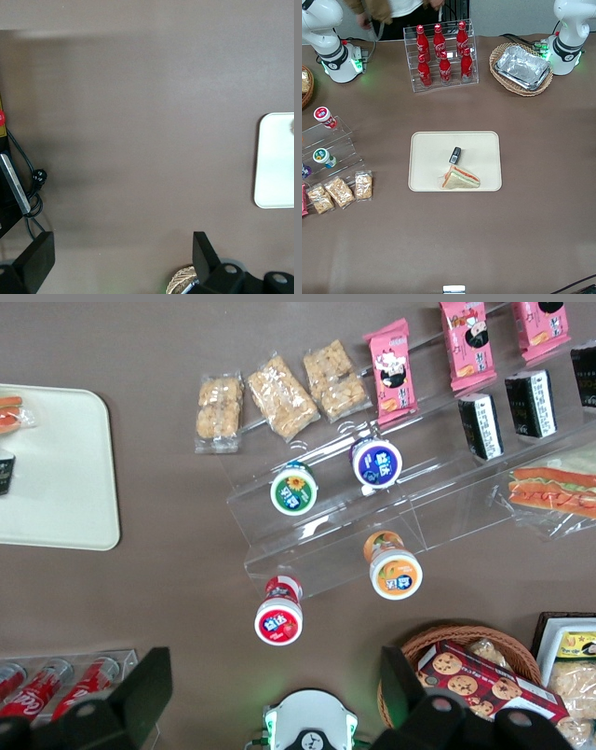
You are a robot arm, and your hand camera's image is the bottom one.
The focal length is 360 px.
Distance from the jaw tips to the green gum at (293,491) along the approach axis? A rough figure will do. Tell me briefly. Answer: 28 cm along the approach axis.
